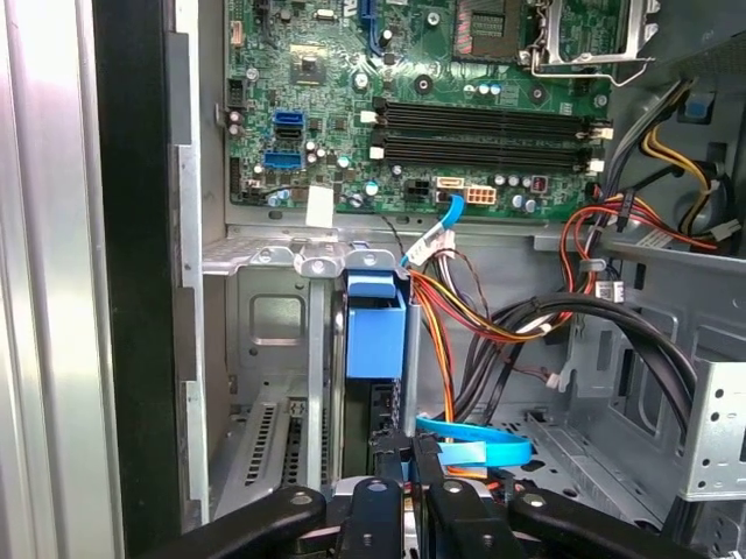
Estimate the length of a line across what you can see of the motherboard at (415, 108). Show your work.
True size ≈ 24.9 cm
Edge pixels: (226, 106), (605, 111)
Size in pixels = √((605 - 226)² + (111 - 106)²) = 379 px
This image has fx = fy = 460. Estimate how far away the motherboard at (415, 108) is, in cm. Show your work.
Distance = focal length × true size / size in pixels = 460 × 24.9 / 379 = 30.2 cm
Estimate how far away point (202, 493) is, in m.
0.165
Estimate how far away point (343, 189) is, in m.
0.301
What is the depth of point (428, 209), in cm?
30.9
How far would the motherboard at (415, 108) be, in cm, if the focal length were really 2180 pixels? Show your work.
Distance = focal length × true size / size in pixels = 2180 × 24.9 / 379 = 143.2 cm
